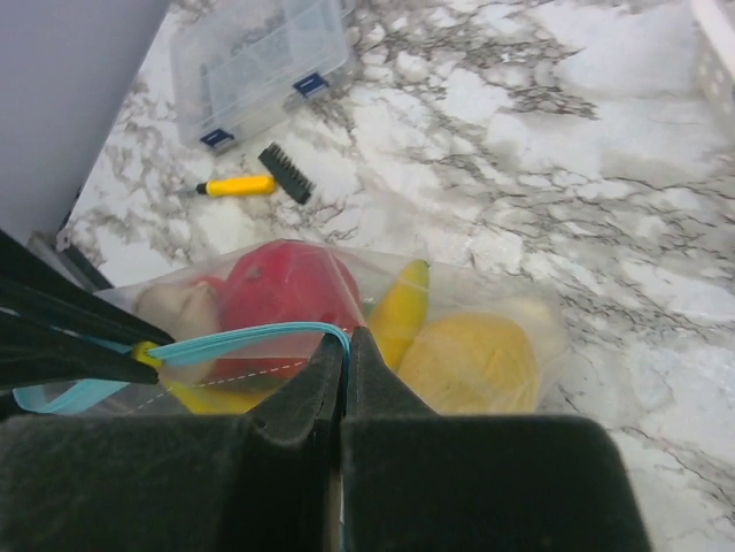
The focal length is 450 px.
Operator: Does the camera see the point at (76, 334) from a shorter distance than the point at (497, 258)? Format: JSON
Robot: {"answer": true}
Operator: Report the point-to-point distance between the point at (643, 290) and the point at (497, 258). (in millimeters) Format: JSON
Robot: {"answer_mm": 100}
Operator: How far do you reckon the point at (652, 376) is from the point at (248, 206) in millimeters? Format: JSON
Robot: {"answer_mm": 384}
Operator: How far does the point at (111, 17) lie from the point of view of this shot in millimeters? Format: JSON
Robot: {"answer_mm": 583}
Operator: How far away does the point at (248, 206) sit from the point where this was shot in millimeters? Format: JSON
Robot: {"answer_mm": 469}
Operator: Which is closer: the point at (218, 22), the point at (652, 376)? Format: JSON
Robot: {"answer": "point at (652, 376)"}
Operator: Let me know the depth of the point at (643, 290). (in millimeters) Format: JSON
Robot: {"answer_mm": 299}
